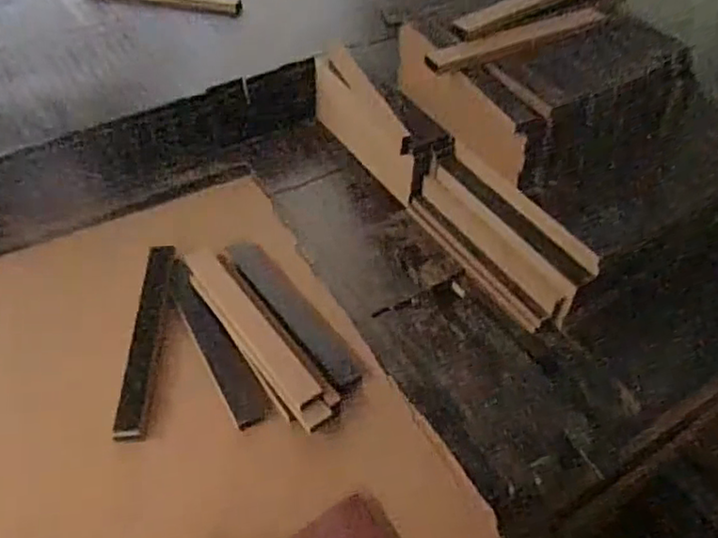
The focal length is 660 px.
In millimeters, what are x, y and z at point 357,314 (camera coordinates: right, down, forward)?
(-2, 39, 557)

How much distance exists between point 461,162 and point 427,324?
0.147 metres

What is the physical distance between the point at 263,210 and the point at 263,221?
17mm

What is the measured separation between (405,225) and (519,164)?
13.4 centimetres

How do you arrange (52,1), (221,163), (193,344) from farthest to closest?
(52,1) > (221,163) > (193,344)

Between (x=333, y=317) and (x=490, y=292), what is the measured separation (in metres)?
0.136

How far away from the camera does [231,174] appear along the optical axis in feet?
2.203

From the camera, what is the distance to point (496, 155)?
0.551m

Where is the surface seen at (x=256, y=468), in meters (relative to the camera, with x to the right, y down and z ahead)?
(-0.072, 0.140, 0.462)

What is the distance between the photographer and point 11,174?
576 mm

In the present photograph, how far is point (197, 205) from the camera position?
2.012 feet

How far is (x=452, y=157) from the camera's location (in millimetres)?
590

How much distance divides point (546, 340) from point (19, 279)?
45.3 cm

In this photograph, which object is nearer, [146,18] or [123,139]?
[123,139]

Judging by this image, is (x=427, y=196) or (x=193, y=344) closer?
(x=193, y=344)

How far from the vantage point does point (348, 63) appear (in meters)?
0.646

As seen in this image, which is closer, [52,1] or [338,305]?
[338,305]

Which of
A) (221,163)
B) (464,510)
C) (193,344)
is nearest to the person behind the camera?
(464,510)

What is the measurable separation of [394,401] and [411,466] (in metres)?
0.050

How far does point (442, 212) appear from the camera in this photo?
1.990 ft

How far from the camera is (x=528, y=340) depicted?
0.530 metres

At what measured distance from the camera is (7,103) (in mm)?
617

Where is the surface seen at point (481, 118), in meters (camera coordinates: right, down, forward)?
(0.103, -0.127, 0.556)
